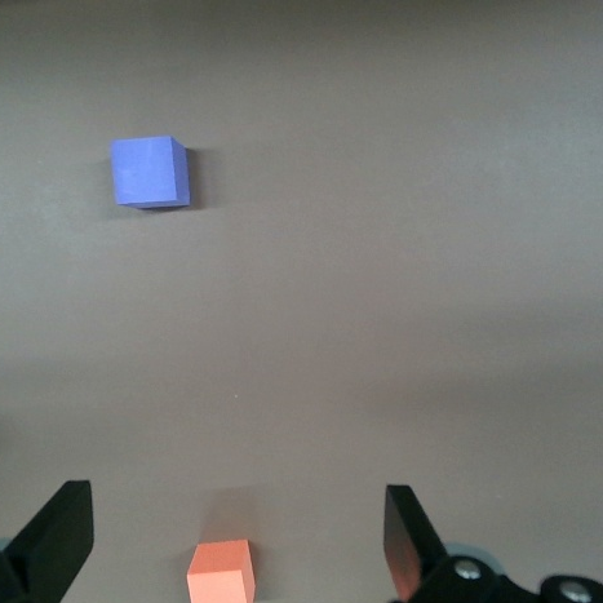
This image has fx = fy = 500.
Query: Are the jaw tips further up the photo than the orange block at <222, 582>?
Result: Yes.
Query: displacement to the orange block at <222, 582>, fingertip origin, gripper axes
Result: Move the gripper 4.3 centimeters left, 27.3 centimeters down and 34.2 centimeters forward.
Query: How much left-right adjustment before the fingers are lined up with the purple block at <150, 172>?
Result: It comes to 10.4 centimeters left.
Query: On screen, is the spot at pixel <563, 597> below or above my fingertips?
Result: In the picture, the spot at pixel <563, 597> is below the fingertips.
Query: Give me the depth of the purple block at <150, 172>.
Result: 47.0 centimeters.
